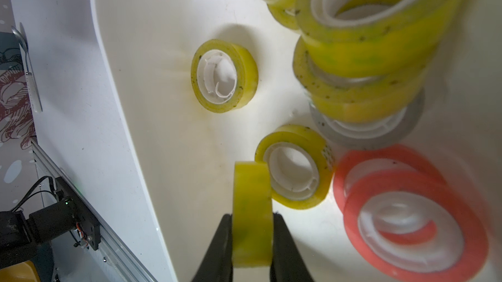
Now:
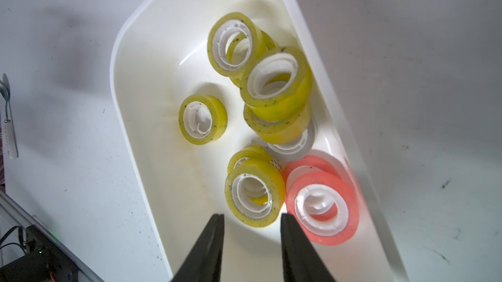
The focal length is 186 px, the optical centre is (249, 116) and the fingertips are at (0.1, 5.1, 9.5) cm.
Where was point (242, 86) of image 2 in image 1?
[299, 6]
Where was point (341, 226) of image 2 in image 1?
[441, 263]
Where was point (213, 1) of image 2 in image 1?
out of view
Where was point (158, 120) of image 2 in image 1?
[164, 76]
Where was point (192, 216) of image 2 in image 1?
[207, 203]
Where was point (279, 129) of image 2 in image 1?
[374, 95]
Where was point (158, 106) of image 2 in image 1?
[164, 58]
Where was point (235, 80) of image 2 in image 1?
[277, 11]
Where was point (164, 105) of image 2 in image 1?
[172, 55]
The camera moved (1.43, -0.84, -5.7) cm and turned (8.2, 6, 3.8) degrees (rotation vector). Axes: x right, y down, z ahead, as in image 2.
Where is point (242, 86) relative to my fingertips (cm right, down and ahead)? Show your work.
Match in image 1: (299, 6)
Lens distortion: small
With the camera's turn undone = (299, 6) rotated by (-8.2, -6, -3.8) degrees = (270, 39)
Parallax in y = 39 − 86 = -47 px
Pixels from centre = 39 − 116 = -77 px
Depth = (focal length × move down − pixels from centre × move ahead) ÷ parallax = (186 × (-0.84) − (-77) × (-5.7)) ÷ (-47) = (-156.24 − 438.9) ÷ (-47) = -595.14 ÷ (-47) = 12.7 cm
Right of the camera = (x − centre x) × depth ÷ focal length = (242 − 249) × 12.7 ÷ 186 = -0.5 cm
Down from the camera = (y − centre y) × depth ÷ focal length = (86 − 116) × 12.7 ÷ 186 = -2.0 cm
Offset = (right, down, depth) − fingertips = (-0.5, -2.0, 12.7) − (0.1, 5.1, 9.5) = (-0.6, -7.1, 3.2) cm
If I closed now, would that point be between the fingertips? no
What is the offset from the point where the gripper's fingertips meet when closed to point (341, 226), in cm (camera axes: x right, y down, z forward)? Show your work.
Match in image 1: (441, 263)
Lens distortion: small
With the camera's turn undone = (441, 263) rotated by (-8.2, -6, -3.8) degrees = (434, 279)
Parallax in x = 434 − 341 = 93 px
Pixels from centre = 434 − 249 = 185 px
Depth = (focal length × move right − pixels from centre × move ahead) ÷ parallax = (186 × 1.43 − 185 × (-5.7)) ÷ 93 = (265.98 − (-1054.5)) ÷ 93 = 1320.48 ÷ 93 = 14.2 cm
Right of the camera ≈ 7.0 cm
Down from the camera ≈ 7.9 cm
Offset = (right, down, depth) − fingertips = (7.0, 7.9, 14.2) − (0.1, 5.1, 9.5) = (6.9, 2.8, 4.7) cm
If I closed now, would that point be between the fingertips? no
